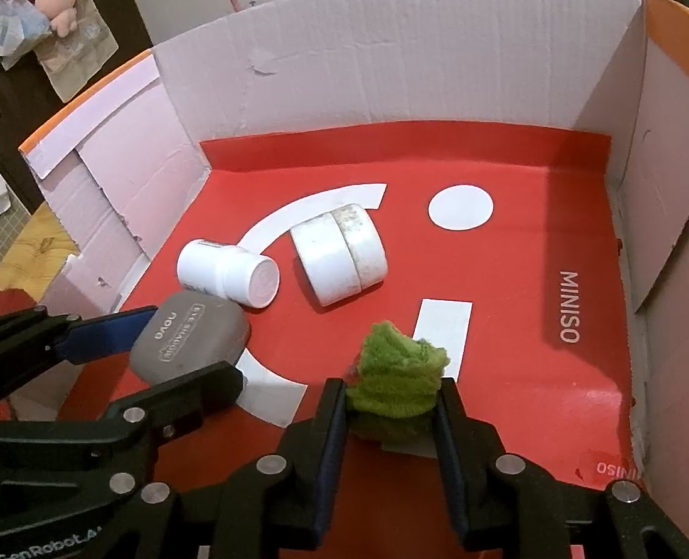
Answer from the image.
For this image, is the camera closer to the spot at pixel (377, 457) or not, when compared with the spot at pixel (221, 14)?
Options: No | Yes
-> Yes
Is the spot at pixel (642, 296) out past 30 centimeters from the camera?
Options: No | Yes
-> No
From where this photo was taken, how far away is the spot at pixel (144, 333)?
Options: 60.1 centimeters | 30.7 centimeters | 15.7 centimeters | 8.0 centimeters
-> 15.7 centimeters
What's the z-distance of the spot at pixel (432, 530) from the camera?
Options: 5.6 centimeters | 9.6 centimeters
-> 9.6 centimeters
